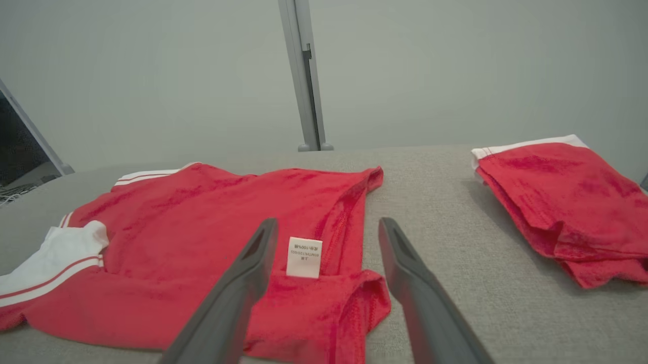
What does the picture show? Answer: Two dark gripper fingers point toward a grey surface with a spread-out red cloth on the left and a folded red cloth on the right, both with white edging, in front of a pale wall.
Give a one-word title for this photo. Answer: Cloths
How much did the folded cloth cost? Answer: I can't tell its price from the photo.
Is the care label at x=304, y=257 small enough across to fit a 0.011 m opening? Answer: No.
